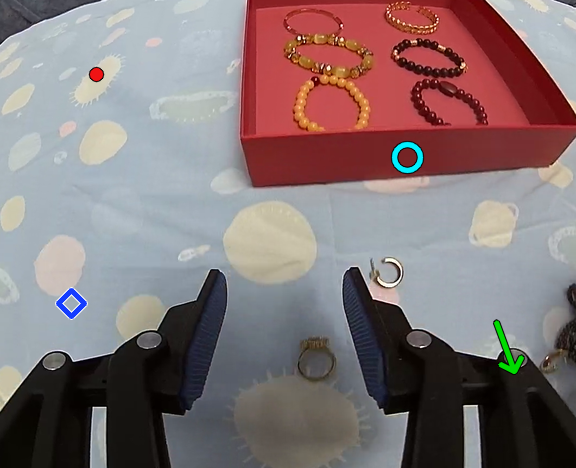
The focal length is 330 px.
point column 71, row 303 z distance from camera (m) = 0.184
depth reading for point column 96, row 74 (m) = 0.277
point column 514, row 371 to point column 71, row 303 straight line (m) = 0.231
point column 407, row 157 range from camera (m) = 0.185
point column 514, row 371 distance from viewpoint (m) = 0.065
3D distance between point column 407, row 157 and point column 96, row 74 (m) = 0.310
